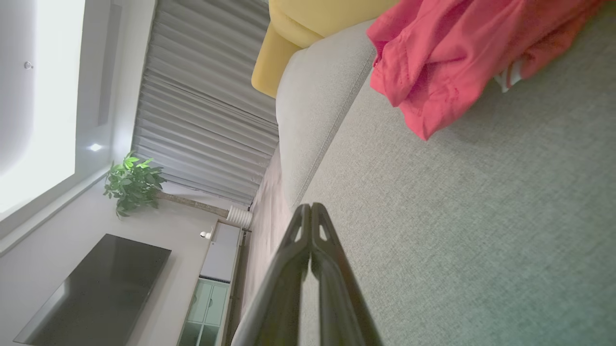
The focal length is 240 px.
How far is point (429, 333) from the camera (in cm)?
13.9
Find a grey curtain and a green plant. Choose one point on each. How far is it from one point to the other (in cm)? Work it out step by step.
Grey curtain: at (206, 110), depth: about 353.8 cm
Green plant: at (132, 182), depth: about 311.3 cm
Difference across the image: about 137.1 cm
Depth difference = 353.8 - 311.3 = 42.5 cm
Total distance = sqrt(difference across the image^2 + depth difference^2) = sqrt(137.1^2 + 42.5^2) = 143.5 cm
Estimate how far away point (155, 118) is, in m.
3.49
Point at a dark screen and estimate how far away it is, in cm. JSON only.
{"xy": [96, 283], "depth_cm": 212.2}
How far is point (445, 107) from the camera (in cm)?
13.3
